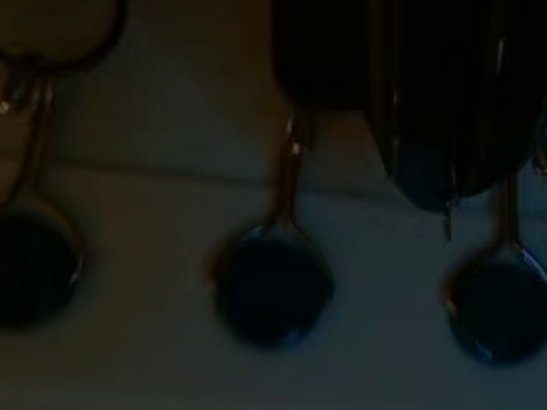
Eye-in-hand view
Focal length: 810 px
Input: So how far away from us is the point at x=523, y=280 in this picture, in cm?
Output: Relative to the camera, the point at x=523, y=280 sits at a depth of 13.8 centimetres.
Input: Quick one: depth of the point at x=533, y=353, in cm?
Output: The point at x=533, y=353 has a depth from the camera of 13.6 centimetres.
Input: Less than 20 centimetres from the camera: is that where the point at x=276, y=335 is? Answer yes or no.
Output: Yes
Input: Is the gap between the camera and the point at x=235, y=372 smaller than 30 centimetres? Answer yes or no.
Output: Yes
